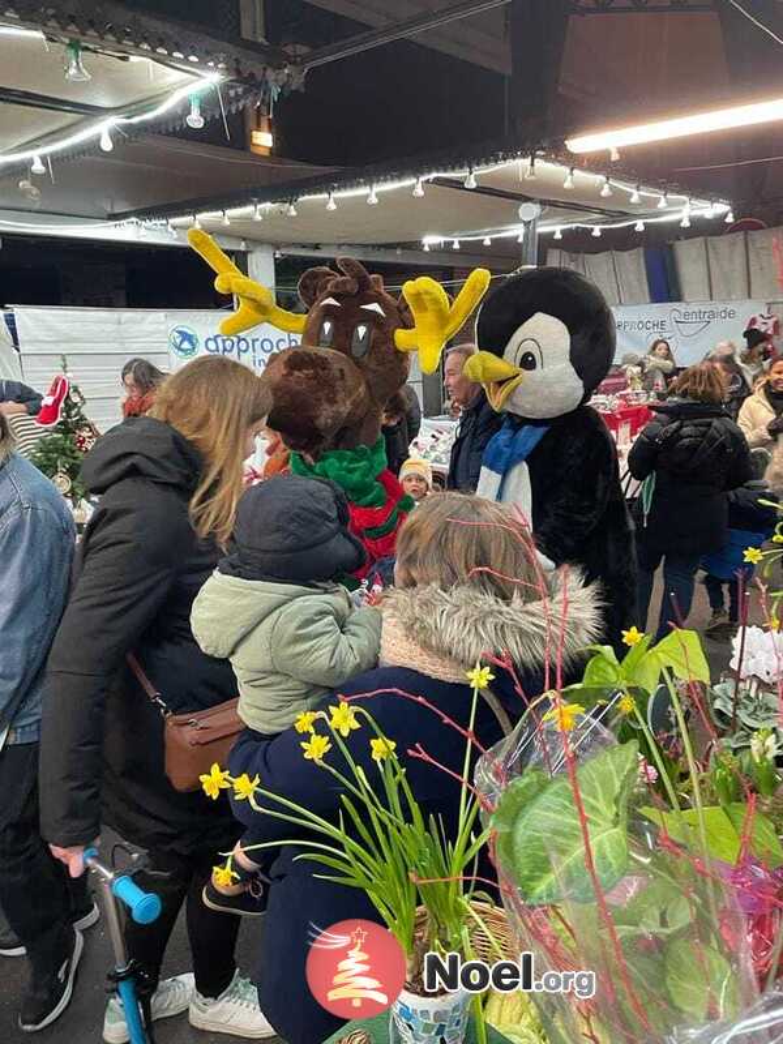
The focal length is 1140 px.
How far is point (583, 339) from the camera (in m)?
3.299
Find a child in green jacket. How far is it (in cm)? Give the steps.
Pixel: (285, 620)
Endpoints: (242, 914), (304, 479)
Apparent size = √((304 − 242)² + (914 − 479)²) = 439 px
Real size ≈ 87.5 cm
Depth = focal length × real size ÷ apparent size = 1140 × 87.5 ÷ 439 = 227.2 cm
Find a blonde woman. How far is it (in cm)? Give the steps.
Pixel: (103, 697)
Endpoints: (119, 1042), (176, 373)
Apparent size = √((176 − 119)² + (1042 − 373)²) = 671 px
Real size ≈ 148.5 cm
Depth = focal length × real size ÷ apparent size = 1140 × 148.5 ÷ 671 = 252.3 cm
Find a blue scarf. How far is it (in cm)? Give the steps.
Pixel: (512, 448)
Endpoints: (490, 470), (533, 424)
Apparent size = √((533 − 490)² + (470 − 424)²) = 63 px
Real size ≈ 18.4 cm
Depth = focal length × real size ÷ apparent size = 1140 × 18.4 ÷ 63 = 333.0 cm
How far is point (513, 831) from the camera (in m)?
1.465
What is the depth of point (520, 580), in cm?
202.9
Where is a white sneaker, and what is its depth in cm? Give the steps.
Pixel: (231, 1012)
Endpoints: (191, 1005), (274, 1031)
Apparent size = √((274 − 191)² + (1031 − 1005)²) = 87 px
Real size ≈ 21.9 cm
Depth = focal length × real size ÷ apparent size = 1140 × 21.9 ÷ 87 = 287.0 cm
